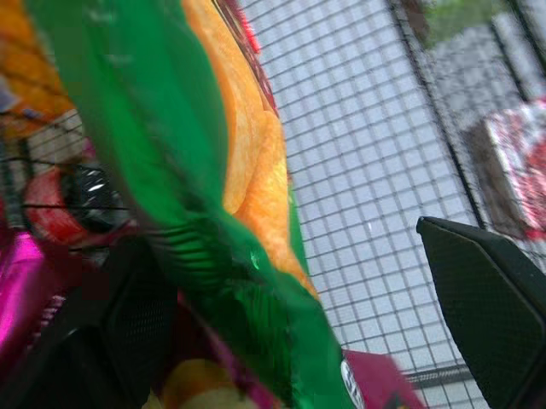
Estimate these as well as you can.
- Next, the distance between the spot at (203,260) and the spot at (113,354). Give it in inches. Roughly is fine.
- about 1 inch
- Is the spot at (461,236) less than 4.6 inches from the camera? Yes or no?
- yes
- What's the range from the camera to the spot at (136,301), in inches? Roughly is fine.
- about 3 inches
- What depth would a depth sensor at the camera report for the spot at (190,273), in inches? Roughly is fine.
- about 3 inches
- In the actual world, the spot at (530,302) is how far from the spot at (136,301), in inches? Roughly is fine.
- about 3 inches
